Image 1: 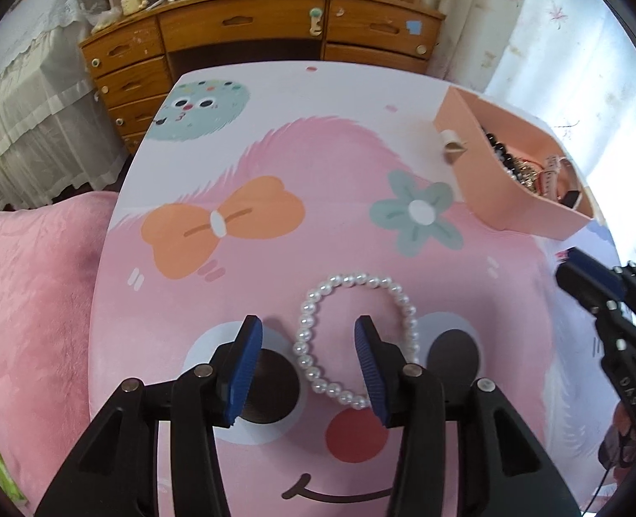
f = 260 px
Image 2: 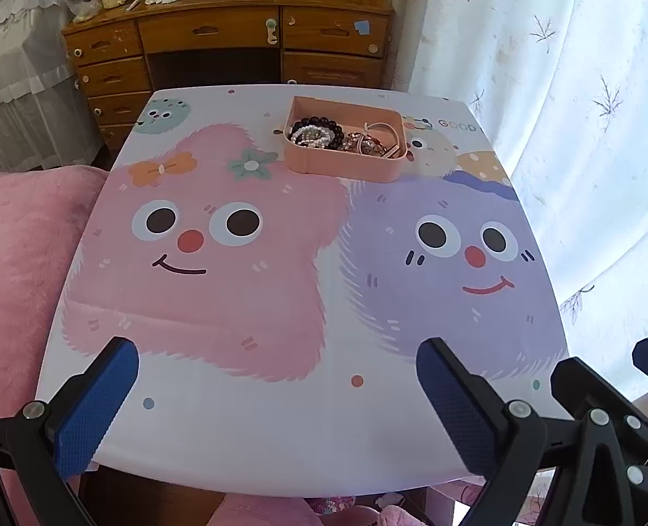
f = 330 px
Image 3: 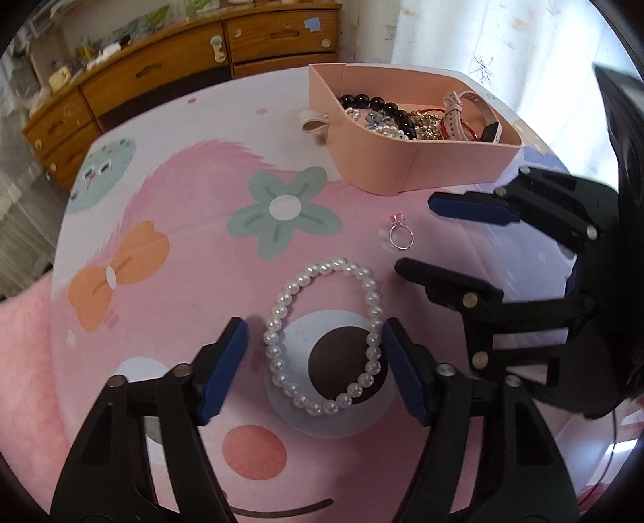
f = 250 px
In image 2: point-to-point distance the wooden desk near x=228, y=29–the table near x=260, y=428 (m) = 1.080
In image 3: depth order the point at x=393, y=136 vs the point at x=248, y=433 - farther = point at x=393, y=136
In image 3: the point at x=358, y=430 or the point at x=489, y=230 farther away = point at x=489, y=230
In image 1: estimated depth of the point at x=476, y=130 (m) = 0.155
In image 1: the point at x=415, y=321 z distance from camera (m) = 0.141
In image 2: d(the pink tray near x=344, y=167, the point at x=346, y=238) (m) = 0.108
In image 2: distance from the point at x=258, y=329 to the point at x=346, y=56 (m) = 0.960
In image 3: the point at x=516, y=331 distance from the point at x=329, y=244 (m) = 0.114
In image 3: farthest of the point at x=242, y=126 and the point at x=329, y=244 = point at x=242, y=126
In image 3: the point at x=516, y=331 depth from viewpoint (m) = 0.077
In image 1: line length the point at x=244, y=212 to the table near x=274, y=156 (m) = 0.055
